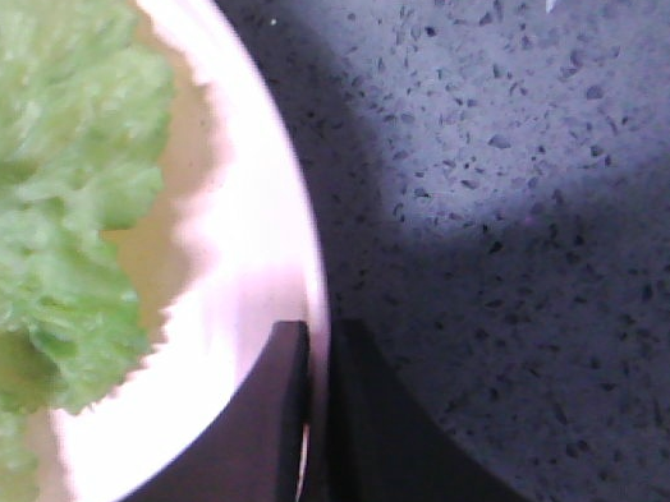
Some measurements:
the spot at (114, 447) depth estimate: 14 cm
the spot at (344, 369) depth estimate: 10 cm
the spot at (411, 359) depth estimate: 14 cm
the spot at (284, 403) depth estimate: 9 cm
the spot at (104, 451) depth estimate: 14 cm
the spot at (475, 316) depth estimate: 13 cm
